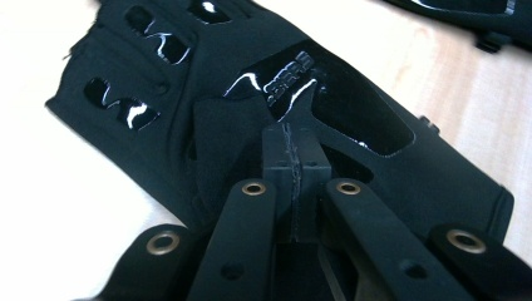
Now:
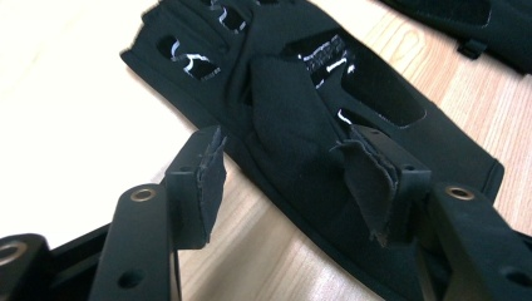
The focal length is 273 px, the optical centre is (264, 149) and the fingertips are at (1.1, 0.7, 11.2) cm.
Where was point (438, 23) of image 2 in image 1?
[448, 16]
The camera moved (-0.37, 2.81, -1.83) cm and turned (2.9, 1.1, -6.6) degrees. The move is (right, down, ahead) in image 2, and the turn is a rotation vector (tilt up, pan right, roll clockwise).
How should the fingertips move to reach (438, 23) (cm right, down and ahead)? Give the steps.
Match in image 1: (448, 16)
Lens distortion: small
Without the rotation = (448, 16) rotated by (-2.9, -1.1, 6.6) degrees = (450, 55)
Disparity in y = 55 - 23 = 32 px
Pixels from centre = 55 - 149 = -94 px
Depth = (focal length * move down - pixels from centre * move ahead) / disparity = (273 * 2.81 - (-94) * (-1.83)) / 32 = (767.13 - 172.02) / 32 = 595.11 / 32 = 18.6 cm
Right of the camera ≈ 12.0 cm
Down from the camera ≈ -8.8 cm
Offset = (right, down, depth) - fingertips = (12.0, -8.8, 18.6) - (1.1, 0.7, 11.2) = (10.9, -9.5, 7.4) cm
Between the fingers? no
